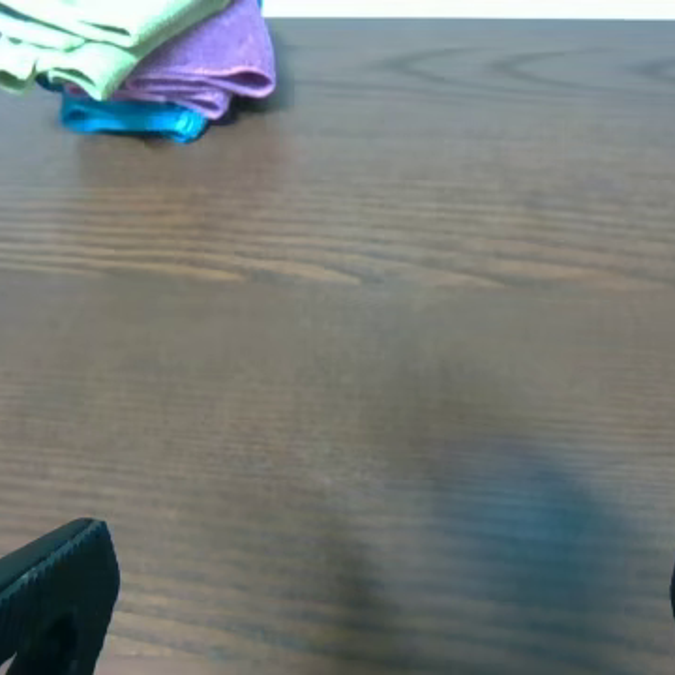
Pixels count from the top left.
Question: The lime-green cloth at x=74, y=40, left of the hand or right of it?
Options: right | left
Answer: left

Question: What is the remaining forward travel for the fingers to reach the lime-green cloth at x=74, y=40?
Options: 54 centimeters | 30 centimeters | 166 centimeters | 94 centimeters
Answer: 30 centimeters

